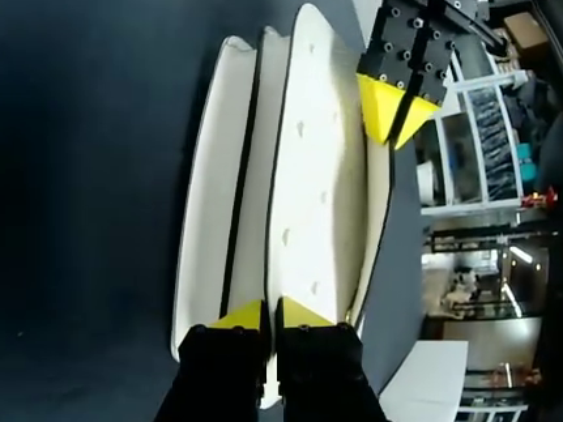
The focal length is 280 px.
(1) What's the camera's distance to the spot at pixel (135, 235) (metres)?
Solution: roughly 0.117 metres
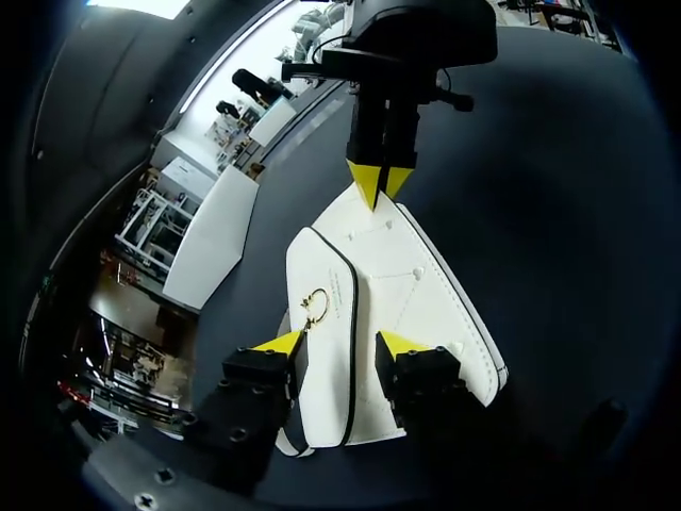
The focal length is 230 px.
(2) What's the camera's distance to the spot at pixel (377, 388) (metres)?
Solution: roughly 0.112 metres
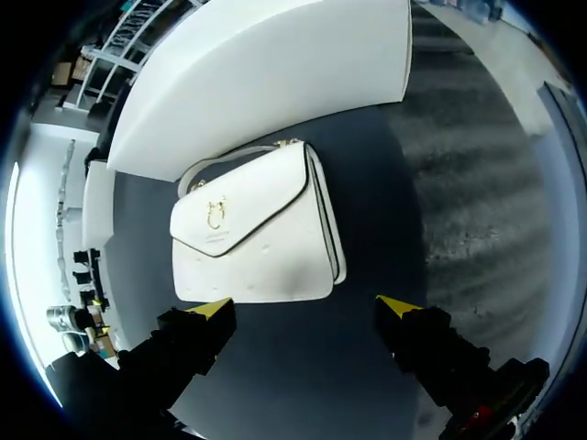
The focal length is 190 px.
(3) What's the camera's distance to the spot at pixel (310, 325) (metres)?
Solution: roughly 0.201 metres
